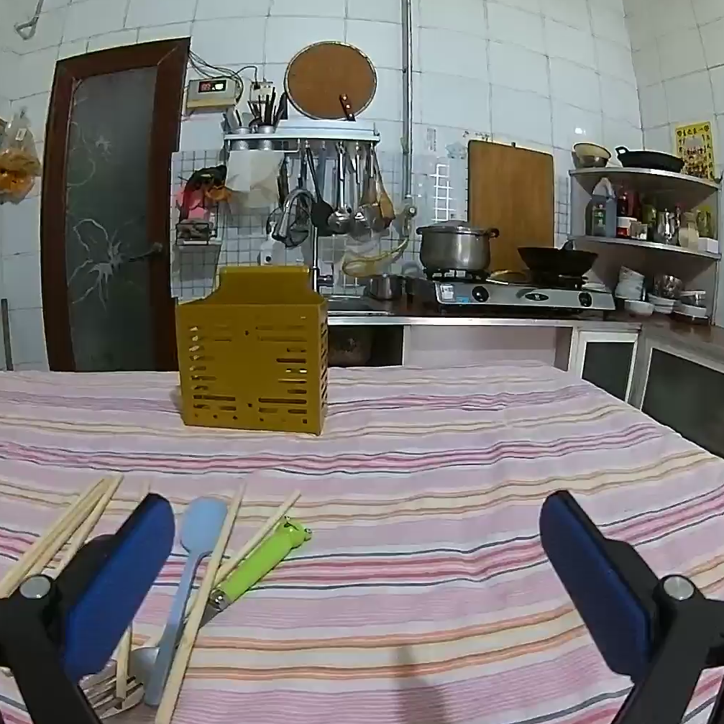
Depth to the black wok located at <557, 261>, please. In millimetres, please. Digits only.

1447

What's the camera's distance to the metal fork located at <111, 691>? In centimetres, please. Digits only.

13.4

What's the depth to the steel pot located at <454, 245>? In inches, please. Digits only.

54.6

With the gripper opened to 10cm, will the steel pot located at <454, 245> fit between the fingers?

No

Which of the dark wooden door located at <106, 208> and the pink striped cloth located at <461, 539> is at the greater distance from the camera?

dark wooden door

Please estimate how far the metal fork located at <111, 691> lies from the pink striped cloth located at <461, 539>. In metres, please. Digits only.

0.225

